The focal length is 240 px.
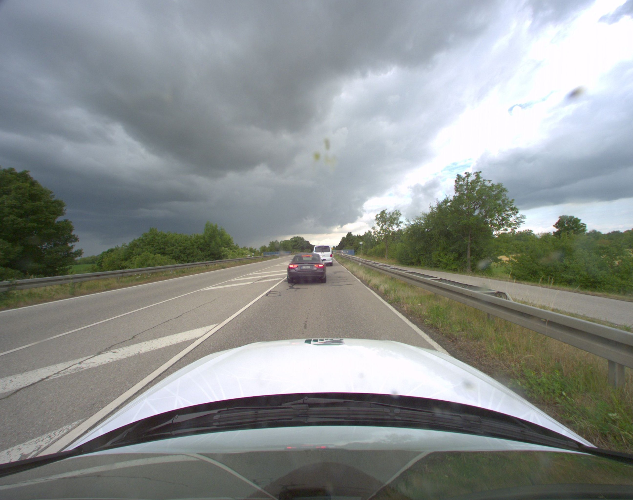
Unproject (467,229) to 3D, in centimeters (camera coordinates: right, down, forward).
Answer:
(957, -123, 1552)

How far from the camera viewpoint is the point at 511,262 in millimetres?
10986

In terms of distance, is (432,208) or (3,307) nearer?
(3,307)

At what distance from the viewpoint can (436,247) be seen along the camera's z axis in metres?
17.6

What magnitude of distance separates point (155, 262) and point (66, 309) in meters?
10.5

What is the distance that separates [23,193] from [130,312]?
17.8 metres

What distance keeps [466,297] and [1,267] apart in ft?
80.5

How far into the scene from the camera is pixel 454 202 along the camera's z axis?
13.5m

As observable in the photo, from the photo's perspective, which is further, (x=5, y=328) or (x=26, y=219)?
(x=26, y=219)

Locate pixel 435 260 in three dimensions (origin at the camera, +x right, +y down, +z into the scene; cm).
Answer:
(842, 88, 1741)

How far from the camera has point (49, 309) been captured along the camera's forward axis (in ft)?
21.8

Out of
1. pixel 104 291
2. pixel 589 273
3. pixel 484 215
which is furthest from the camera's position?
pixel 484 215

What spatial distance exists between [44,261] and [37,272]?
0.82 meters

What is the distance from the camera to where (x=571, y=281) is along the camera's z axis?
932cm

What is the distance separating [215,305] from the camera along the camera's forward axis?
6778mm

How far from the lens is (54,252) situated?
54.5 feet

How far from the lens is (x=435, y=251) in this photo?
17381 millimetres

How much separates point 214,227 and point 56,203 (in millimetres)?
12755

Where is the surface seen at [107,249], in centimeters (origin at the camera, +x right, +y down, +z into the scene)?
(-3955, 23, 4383)

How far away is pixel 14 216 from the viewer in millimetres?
14696

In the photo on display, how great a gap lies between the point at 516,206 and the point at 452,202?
3177 millimetres

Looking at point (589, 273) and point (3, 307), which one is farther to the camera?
point (589, 273)

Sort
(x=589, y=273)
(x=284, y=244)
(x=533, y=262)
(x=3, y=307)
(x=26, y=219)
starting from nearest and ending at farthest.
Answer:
(x=3, y=307) < (x=589, y=273) < (x=533, y=262) < (x=26, y=219) < (x=284, y=244)
